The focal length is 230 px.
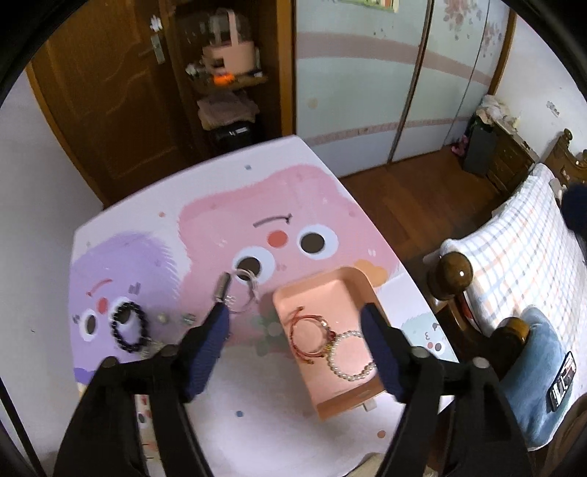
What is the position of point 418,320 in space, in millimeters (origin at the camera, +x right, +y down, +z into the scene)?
(199, 111, 303)

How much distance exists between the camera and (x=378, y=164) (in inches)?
56.43

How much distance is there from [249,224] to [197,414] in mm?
327

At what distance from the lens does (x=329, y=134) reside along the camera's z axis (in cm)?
103.6

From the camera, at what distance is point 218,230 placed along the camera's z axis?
0.392m

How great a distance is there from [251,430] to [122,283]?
0.340 m

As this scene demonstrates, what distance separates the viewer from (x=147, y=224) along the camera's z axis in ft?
1.328

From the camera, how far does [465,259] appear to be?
1.490 feet

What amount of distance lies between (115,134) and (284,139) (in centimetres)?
124.3

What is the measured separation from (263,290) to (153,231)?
0.862 feet

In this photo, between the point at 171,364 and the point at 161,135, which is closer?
the point at 171,364

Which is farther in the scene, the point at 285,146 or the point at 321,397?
the point at 285,146

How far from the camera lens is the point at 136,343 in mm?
279

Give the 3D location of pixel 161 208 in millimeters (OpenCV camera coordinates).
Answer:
(-281, -87, 423)

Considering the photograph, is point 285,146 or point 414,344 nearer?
point 414,344

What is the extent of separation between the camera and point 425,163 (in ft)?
4.958

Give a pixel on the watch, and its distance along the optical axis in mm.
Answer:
(235,290), 337 mm

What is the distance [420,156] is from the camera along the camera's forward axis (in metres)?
1.555
